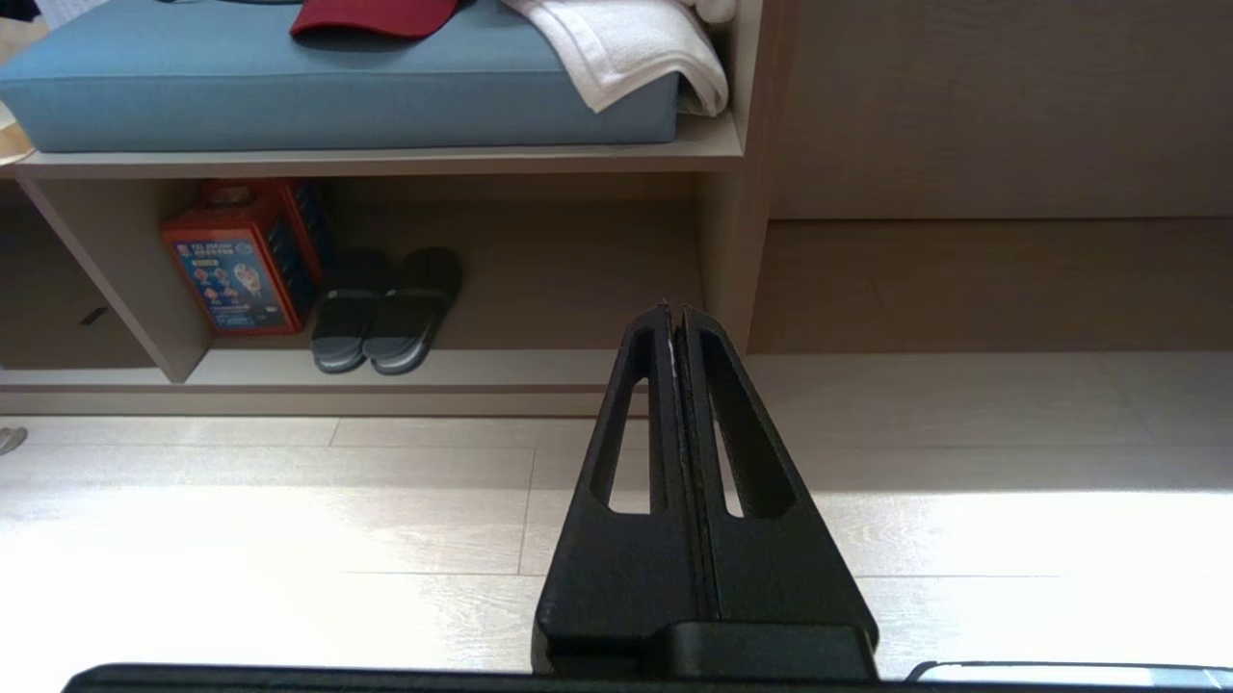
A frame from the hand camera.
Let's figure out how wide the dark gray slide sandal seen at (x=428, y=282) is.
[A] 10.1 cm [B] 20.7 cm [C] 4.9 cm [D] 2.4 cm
A
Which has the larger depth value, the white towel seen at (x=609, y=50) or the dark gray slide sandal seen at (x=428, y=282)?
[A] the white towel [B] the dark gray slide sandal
B
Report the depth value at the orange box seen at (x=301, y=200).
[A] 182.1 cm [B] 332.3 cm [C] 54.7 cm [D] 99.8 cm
D
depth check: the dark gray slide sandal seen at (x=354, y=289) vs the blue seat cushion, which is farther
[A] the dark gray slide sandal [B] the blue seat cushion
A
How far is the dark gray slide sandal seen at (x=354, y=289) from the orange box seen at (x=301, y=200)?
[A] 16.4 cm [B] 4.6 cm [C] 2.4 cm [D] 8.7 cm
A
